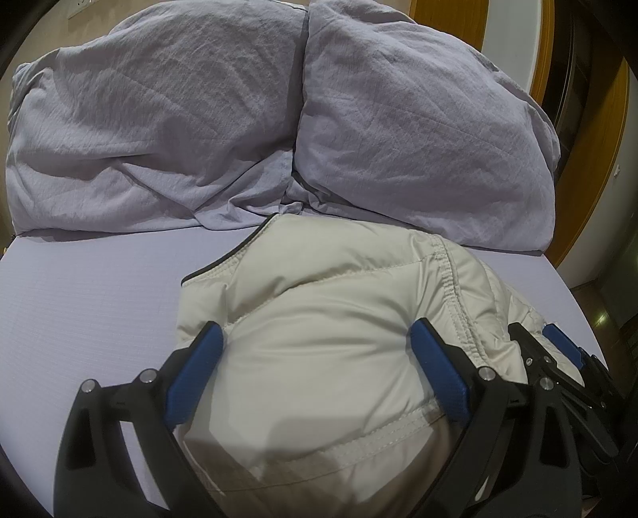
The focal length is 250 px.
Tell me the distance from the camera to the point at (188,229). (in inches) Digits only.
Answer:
10.6
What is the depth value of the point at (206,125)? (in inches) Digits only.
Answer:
8.9
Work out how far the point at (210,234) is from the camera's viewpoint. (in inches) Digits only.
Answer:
10.5
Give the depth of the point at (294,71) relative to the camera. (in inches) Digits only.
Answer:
9.6
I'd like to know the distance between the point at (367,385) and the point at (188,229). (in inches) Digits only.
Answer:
10.5
